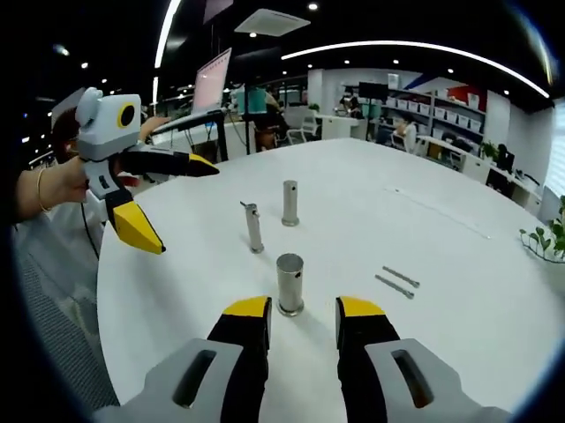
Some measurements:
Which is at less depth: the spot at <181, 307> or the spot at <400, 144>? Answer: the spot at <181, 307>
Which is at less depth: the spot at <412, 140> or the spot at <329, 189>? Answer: the spot at <329, 189>
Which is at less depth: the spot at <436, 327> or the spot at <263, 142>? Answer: the spot at <436, 327>
